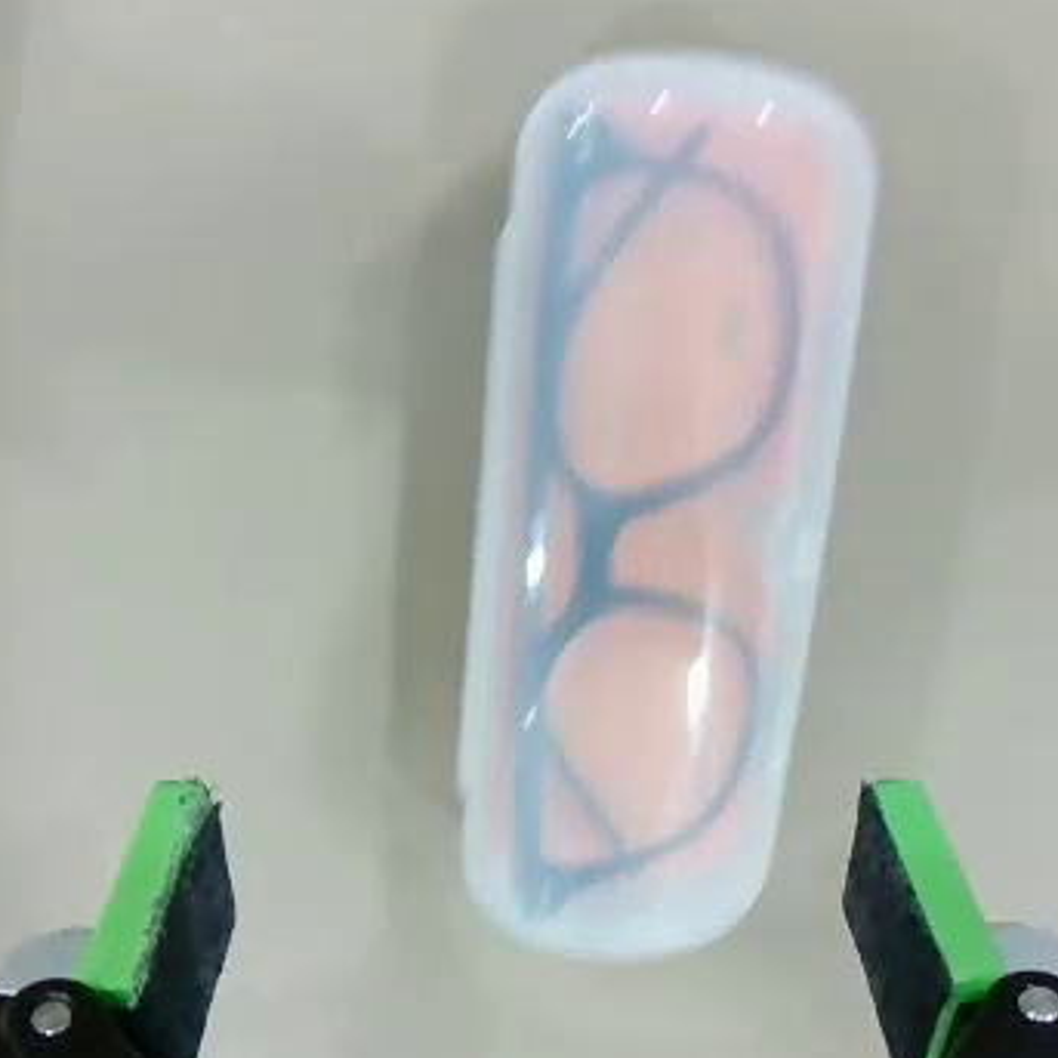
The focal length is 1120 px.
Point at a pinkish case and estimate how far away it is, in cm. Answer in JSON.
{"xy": [661, 495], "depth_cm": 19.3}
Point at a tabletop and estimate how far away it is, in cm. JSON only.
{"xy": [90, 232], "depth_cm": 19.1}
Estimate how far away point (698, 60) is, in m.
0.192
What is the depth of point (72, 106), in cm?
18.4
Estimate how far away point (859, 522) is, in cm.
22.3
